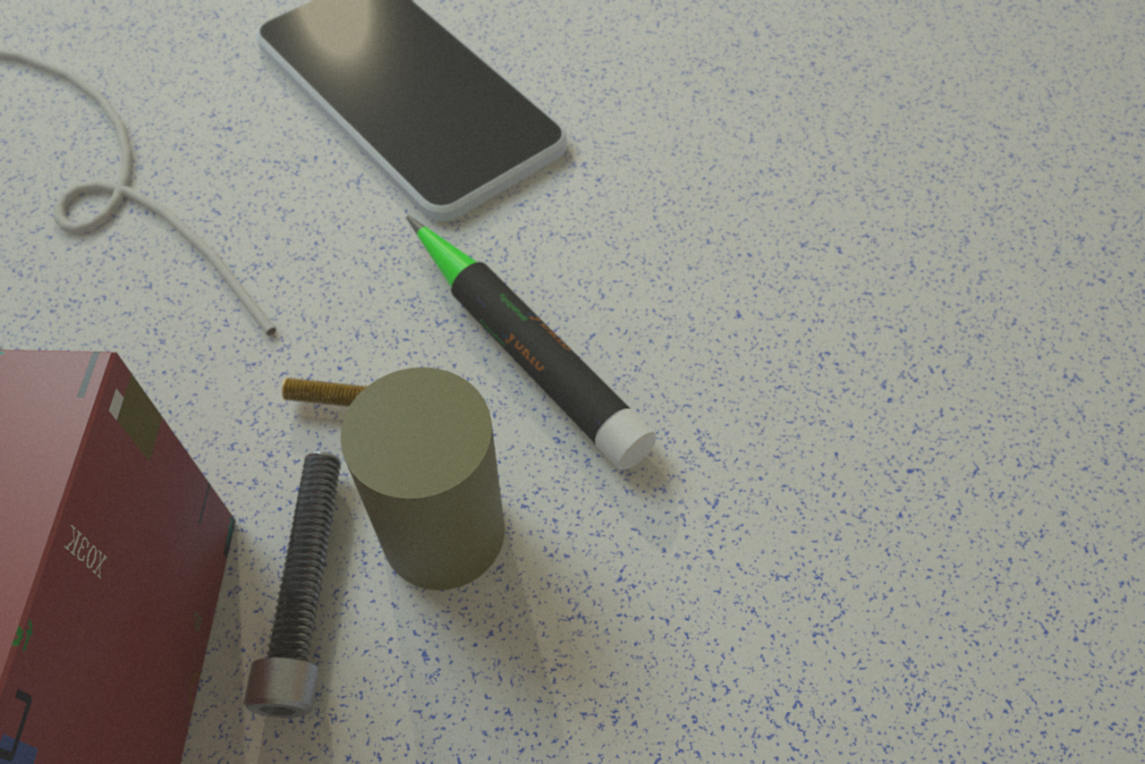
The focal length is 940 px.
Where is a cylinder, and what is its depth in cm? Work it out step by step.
Pixel: (427, 475)
Opposite edges: (364, 505), (495, 450)
Apparent size = sqrt((495 - 364)^2 + (505 - 450)^2) = 142 px
True size: about 3.7 cm
Depth = focal length * true size / apparent size = 940 * 3.7 / 142 = 24.5 cm
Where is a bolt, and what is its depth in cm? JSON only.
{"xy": [298, 599], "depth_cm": 27.1}
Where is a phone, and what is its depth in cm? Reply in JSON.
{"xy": [413, 100], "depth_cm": 39.1}
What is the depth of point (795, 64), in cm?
41.7
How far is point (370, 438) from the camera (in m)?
0.24
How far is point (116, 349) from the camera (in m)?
0.33
